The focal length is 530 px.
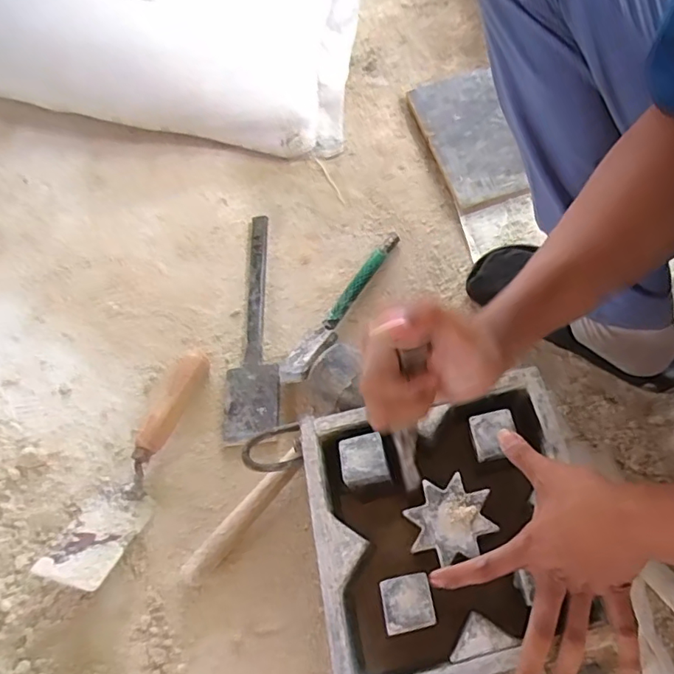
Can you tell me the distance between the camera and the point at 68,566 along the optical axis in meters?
0.576

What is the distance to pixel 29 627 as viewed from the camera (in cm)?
61.1

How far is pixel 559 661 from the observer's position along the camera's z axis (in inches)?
14.90

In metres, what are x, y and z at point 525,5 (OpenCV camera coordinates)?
(0.157, -0.274, 0.416)

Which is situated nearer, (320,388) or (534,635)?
(534,635)

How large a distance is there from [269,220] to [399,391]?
0.519 m

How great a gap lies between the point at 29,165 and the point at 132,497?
567 mm

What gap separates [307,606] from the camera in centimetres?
56.0

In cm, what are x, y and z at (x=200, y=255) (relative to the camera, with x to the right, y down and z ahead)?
(-18.1, -11.4, 77.2)

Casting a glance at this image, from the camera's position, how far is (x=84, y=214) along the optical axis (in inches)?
33.16

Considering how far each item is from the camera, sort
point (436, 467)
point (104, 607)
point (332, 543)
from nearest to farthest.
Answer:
point (332, 543) → point (436, 467) → point (104, 607)

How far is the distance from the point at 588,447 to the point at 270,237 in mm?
500

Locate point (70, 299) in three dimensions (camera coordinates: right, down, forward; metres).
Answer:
(-0.351, -0.053, 0.783)

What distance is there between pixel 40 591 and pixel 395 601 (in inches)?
16.17

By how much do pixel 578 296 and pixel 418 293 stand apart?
1.152ft

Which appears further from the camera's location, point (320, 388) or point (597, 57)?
point (320, 388)

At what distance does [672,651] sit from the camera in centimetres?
47.4

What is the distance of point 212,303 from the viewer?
735mm

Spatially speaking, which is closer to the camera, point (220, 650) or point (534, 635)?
point (534, 635)

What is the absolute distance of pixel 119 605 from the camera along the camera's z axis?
61.5 cm

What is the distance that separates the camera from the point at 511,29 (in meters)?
0.433

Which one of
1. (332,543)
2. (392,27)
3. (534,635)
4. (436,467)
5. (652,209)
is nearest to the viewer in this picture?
(652,209)

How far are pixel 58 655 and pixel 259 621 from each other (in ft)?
0.675
